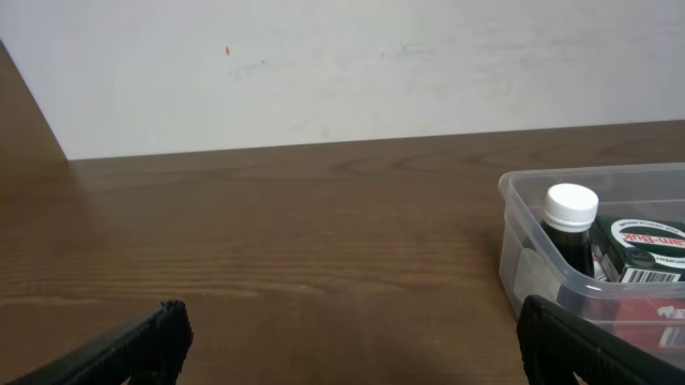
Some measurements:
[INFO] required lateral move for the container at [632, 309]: Right
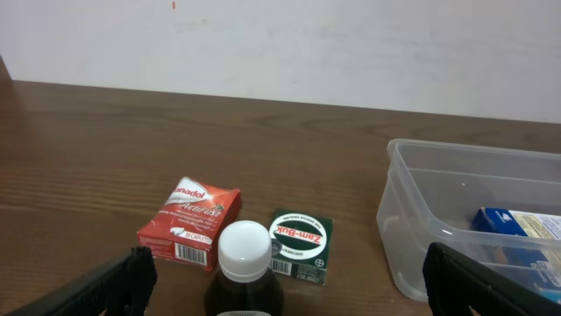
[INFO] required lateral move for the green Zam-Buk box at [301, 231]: Right
